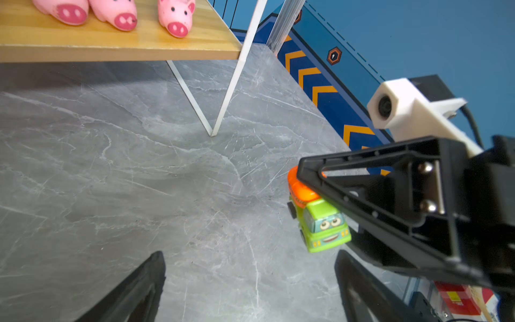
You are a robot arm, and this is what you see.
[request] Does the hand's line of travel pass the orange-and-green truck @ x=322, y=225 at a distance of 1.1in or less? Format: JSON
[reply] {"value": false}
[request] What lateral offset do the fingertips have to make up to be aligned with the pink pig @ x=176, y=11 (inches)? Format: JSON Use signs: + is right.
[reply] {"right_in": -2.7}
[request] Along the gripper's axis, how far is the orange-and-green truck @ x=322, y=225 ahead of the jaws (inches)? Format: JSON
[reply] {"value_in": 0.8}
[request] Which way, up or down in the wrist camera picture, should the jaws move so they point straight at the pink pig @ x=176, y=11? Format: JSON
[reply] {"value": "up"}
